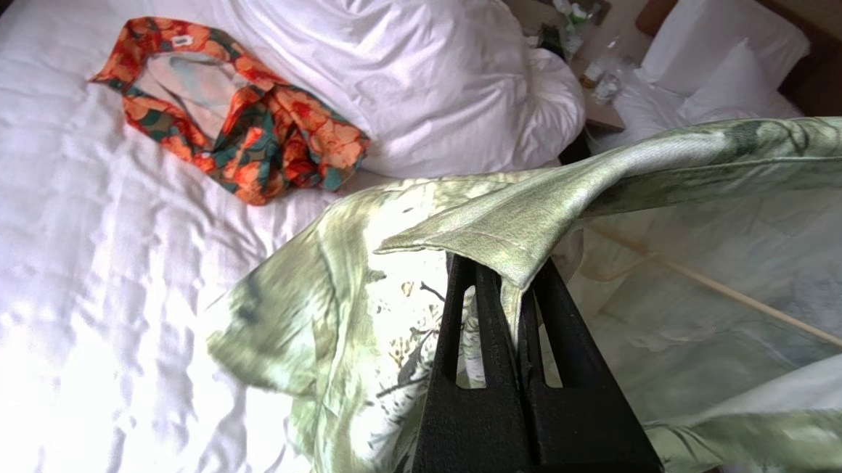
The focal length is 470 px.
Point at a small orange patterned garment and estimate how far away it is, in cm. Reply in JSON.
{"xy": [238, 122], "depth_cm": 75.6}
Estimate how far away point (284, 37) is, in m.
0.83
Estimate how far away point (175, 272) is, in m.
0.66
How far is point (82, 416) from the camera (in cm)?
52.1
